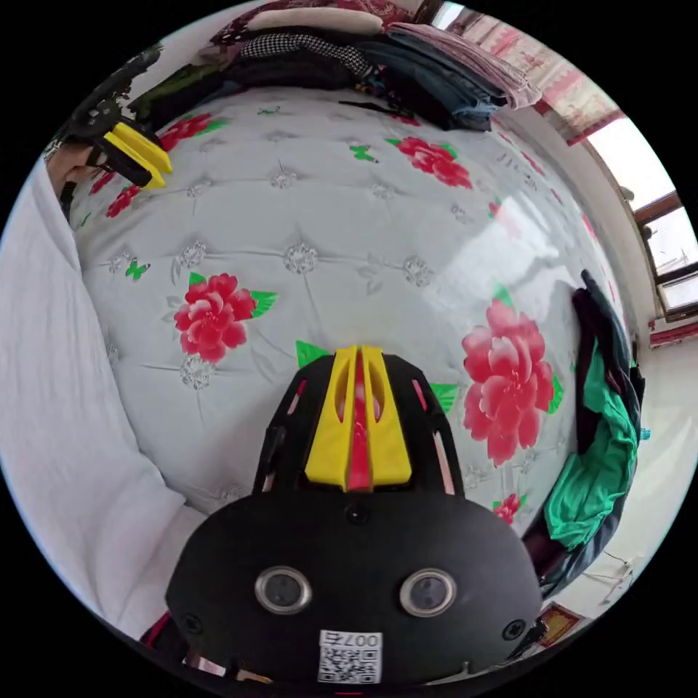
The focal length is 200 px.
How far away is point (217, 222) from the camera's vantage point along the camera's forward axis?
8.64 inches

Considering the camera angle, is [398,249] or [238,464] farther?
[398,249]

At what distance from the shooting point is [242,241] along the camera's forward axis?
0.734 ft

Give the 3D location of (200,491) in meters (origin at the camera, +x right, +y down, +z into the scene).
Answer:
(-0.187, 0.167, 0.178)

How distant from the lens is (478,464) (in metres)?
0.252

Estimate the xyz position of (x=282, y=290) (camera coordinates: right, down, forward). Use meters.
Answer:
(-0.080, -0.078, 0.224)

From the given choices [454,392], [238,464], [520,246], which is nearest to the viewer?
[238,464]

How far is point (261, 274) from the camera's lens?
222 millimetres

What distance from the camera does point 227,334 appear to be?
0.682ft

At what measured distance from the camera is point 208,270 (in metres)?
0.212

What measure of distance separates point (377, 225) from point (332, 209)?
0.070 m

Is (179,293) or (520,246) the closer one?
(179,293)

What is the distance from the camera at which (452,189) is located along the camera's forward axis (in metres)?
0.308

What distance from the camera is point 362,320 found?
24.2 centimetres

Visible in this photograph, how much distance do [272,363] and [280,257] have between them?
0.132 metres

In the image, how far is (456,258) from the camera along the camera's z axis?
0.281m

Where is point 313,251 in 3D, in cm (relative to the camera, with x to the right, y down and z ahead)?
(-4.9, -13.5, 23.8)

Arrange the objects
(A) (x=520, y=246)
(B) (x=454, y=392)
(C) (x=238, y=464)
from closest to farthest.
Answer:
(C) (x=238, y=464) → (B) (x=454, y=392) → (A) (x=520, y=246)

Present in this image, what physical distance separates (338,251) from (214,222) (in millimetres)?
192

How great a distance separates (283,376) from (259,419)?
0.183 ft

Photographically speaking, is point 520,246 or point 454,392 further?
point 520,246

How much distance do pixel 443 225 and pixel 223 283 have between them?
351mm

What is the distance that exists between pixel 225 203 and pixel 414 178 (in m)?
0.341
